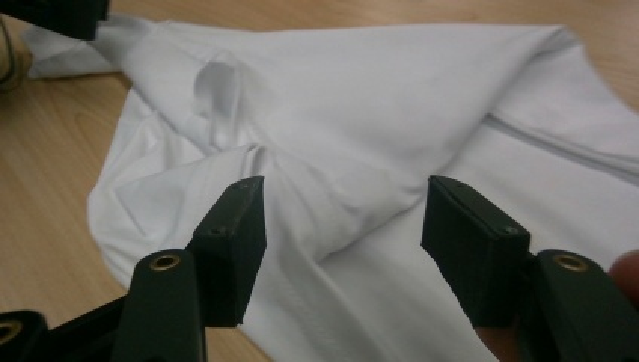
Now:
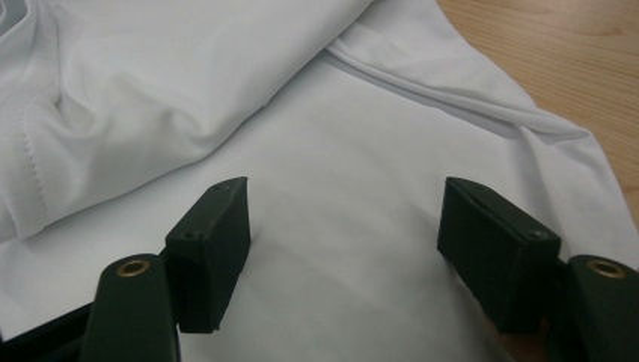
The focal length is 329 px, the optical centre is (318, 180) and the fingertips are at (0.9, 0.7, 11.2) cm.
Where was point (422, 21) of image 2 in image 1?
[578, 84]
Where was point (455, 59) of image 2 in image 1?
[620, 124]
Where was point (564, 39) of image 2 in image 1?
out of view
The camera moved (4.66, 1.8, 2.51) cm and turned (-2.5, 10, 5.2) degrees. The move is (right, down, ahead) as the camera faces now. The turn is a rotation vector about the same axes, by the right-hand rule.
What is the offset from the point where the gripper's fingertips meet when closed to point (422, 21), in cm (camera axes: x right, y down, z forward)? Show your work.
Match in image 1: (578, 84)
Lens distortion: small
With the camera's turn undone = (578, 84) rotated by (2.5, -10, -5.2) degrees = (489, 61)
Disparity in x = 489 - 422 = 67 px
Pixels from centre = 489 - 318 = 171 px
Depth = (focal length × move right - pixels from centre × move ahead) / disparity = (329 × 4.66 - 171 × 2.51) / 67 = (1533.14 - 429.21) / 67 = 1103.93 / 67 = 16.5 cm
Right of the camera = (x - centre x) × depth / focal length = (422 - 318) × 16.5 / 329 = 5.2 cm
Down from the camera = (y - centre y) × depth / focal length = (21 - 180) × 16.5 / 329 = -8.0 cm
Offset = (right, down, depth) - fingertips = (5.2, -8.0, 16.5) - (0.9, 0.7, 11.2) = (4.3, -8.7, 5.3) cm
Between the fingers? no
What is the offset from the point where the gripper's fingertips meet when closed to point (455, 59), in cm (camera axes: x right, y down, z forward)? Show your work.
Match in image 1: (620, 124)
Lens distortion: small
With the camera's turn undone = (620, 124) rotated by (2.5, -10, -5.2) degrees = (524, 95)
Disparity in x = 524 - 455 = 69 px
Pixels from centre = 524 - 318 = 206 px
Depth = (focal length × move right - pixels from centre × move ahead) / disparity = (329 × 4.66 - 206 × 2.51) / 69 = (1533.14 - 517.06) / 69 = 1016.08 / 69 = 14.7 cm
Right of the camera = (x - centre x) × depth / focal length = (455 - 318) × 14.7 / 329 = 6.1 cm
Down from the camera = (y - centre y) × depth / focal length = (59 - 180) × 14.7 / 329 = -5.4 cm
Offset = (right, down, depth) - fingertips = (6.1, -5.4, 14.7) - (0.9, 0.7, 11.2) = (5.2, -6.1, 3.5) cm
Between the fingers? no
